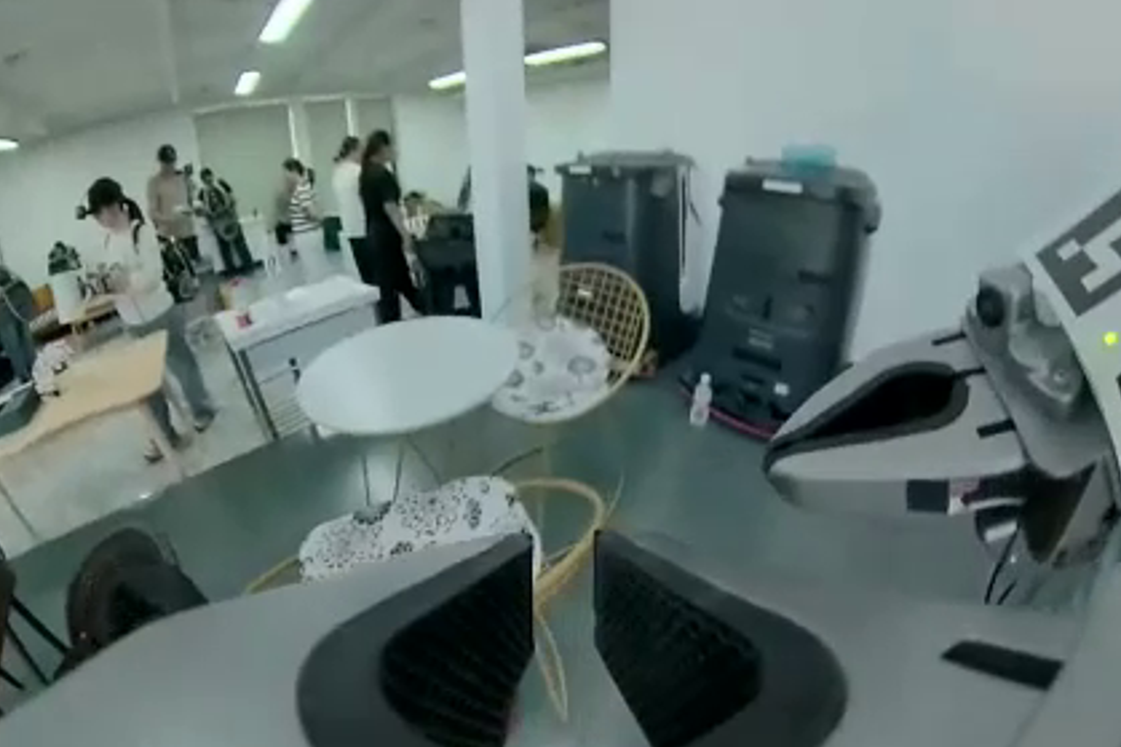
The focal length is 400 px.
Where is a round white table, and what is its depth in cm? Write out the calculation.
Pixel: (413, 373)
Edges: (307, 411), (514, 338)
Size in pixels = √((514 − 307)² + (411 − 338)²) = 219 px
True size ≈ 47.6 cm
Depth = focal length × true size / size in pixels = 400 × 47.6 / 219 = 86.9 cm
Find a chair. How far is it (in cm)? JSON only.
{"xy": [413, 528], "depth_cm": 69.7}
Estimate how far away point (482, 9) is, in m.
1.621
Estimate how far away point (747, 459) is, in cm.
145.9
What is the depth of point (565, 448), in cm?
159.4
